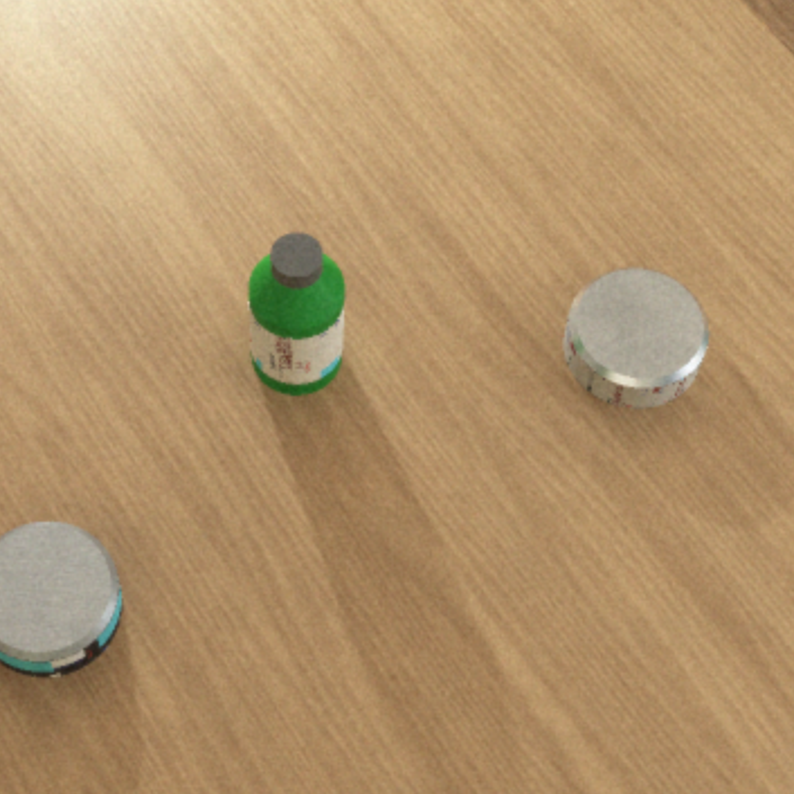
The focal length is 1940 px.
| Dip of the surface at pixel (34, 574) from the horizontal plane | 0 degrees |
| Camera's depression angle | 62 degrees |
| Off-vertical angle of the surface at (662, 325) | 90 degrees |
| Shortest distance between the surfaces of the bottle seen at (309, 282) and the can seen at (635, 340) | 137 millimetres |
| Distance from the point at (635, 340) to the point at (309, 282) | 210 millimetres |
